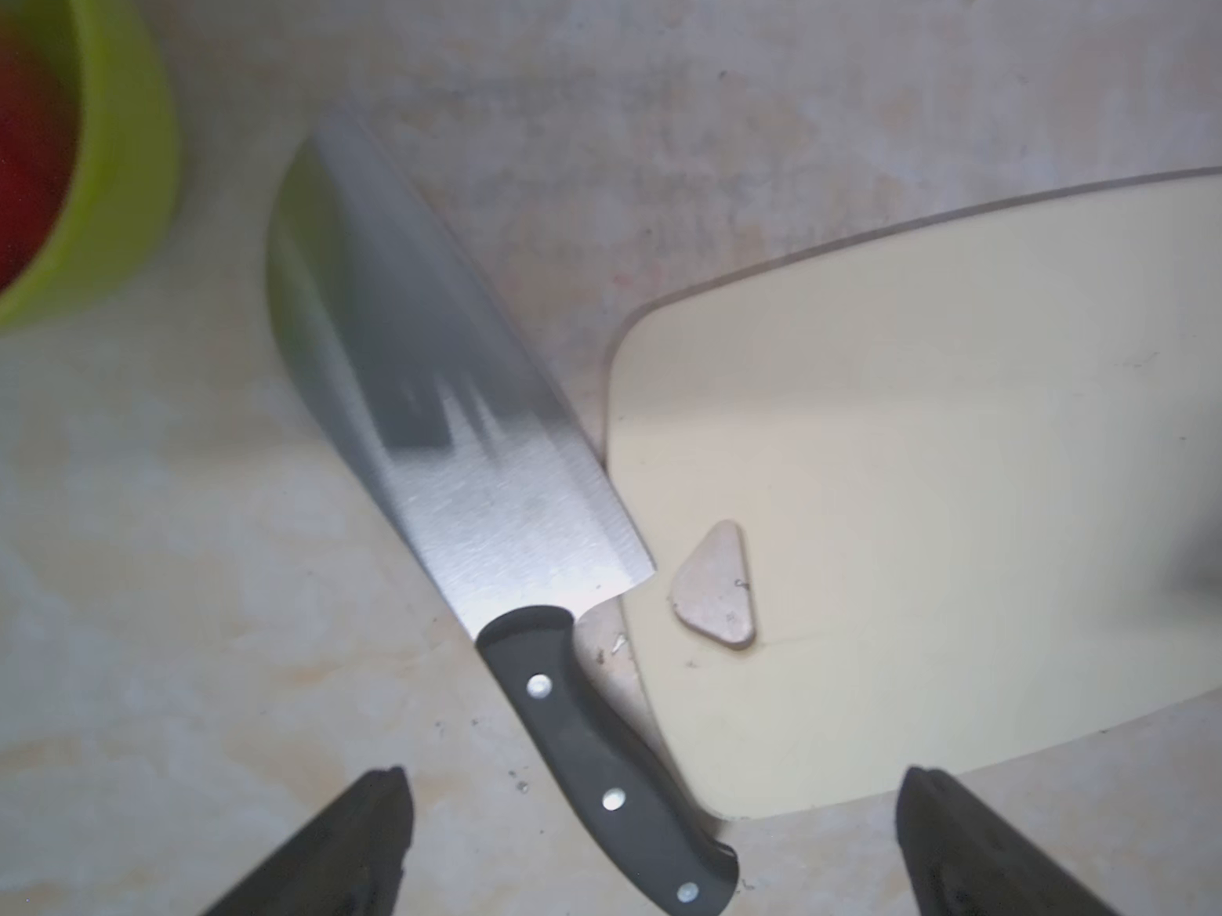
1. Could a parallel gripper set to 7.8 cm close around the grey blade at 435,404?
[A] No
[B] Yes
[B]
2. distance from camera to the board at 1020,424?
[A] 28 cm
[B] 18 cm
[B]
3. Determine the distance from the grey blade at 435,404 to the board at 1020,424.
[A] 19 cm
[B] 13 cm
[A]
